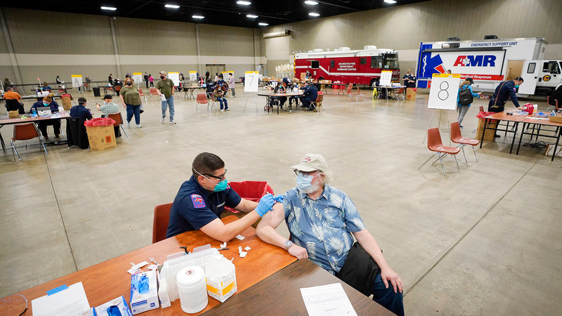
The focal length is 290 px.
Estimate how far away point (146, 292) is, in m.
1.42
